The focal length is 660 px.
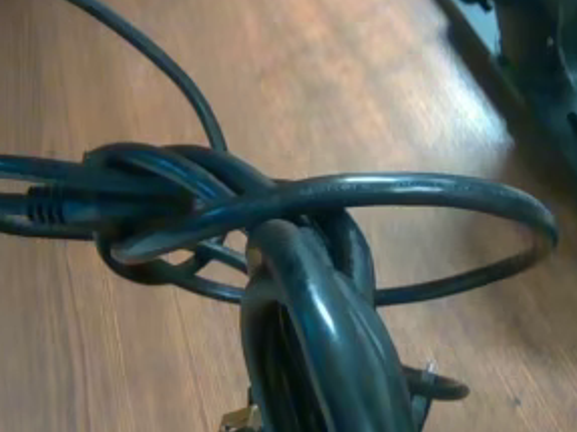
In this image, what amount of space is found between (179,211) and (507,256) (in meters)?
0.263

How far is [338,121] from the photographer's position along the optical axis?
449 millimetres

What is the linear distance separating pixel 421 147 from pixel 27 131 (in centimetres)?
35.0

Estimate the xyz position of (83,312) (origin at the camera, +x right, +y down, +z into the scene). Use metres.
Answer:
(-0.136, 0.066, 0.464)

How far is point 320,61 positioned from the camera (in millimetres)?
484

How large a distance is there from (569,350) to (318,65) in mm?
275

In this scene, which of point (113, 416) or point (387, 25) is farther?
point (387, 25)

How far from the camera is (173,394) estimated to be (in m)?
0.401

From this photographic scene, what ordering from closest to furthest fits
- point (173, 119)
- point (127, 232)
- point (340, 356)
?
point (340, 356)
point (127, 232)
point (173, 119)

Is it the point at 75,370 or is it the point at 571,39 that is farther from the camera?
the point at 75,370

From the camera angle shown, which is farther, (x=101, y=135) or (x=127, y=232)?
(x=101, y=135)

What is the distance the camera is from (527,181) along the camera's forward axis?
36.5 cm

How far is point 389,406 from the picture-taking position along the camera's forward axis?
7.8 cm

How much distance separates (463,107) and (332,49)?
0.393 ft

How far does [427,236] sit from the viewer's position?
0.377 metres

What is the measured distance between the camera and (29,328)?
47.9 cm

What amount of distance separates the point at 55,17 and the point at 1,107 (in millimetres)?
103

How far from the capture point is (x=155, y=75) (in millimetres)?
555

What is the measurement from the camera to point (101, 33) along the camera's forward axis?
61.6 cm

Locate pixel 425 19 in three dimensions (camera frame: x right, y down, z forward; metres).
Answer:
(0.098, -0.139, 0.462)

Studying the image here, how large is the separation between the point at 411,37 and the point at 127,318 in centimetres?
27.2

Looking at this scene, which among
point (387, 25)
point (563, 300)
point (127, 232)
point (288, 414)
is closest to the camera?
point (288, 414)

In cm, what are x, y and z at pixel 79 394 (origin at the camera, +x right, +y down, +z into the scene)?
(-13.0, 11.4, 43.2)
